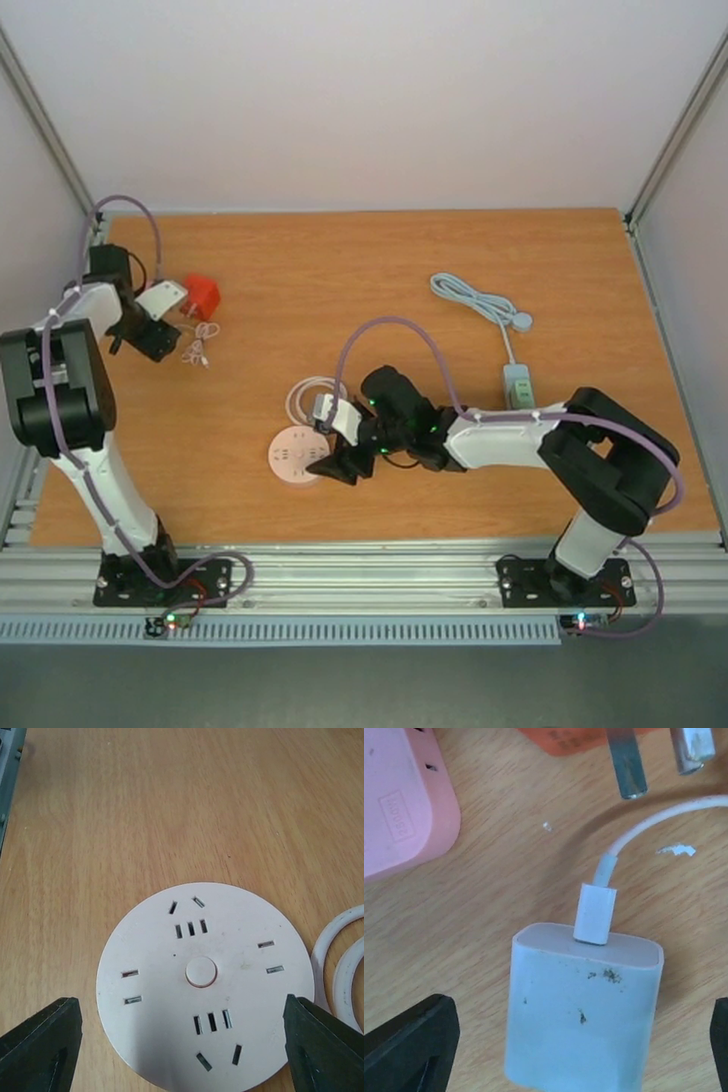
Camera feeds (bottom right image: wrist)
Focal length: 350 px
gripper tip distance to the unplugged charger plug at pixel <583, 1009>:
0.7 cm
